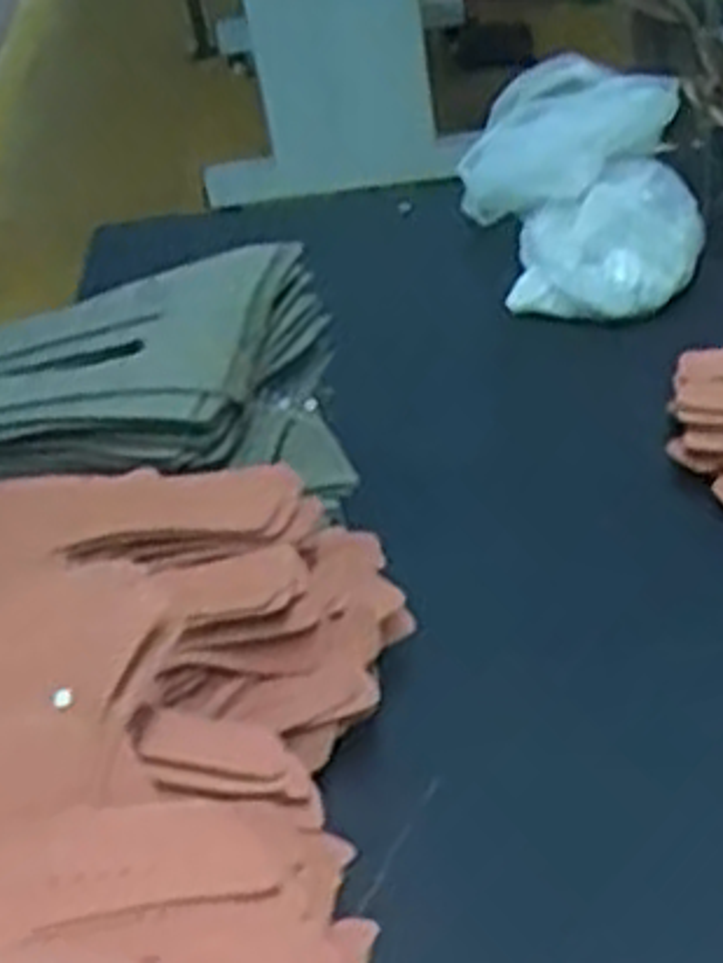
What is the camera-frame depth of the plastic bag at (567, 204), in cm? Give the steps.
Edges: (575, 53), (575, 319)
Physical span parallel to the image plane ≈ 20.1 cm
Apparent span = 319 - 53 = 266 px
Focal length ≈ 1450 px
Depth = focal length * physical span / apparent span = 1450 * 20.1 / 266 = 109.6 cm
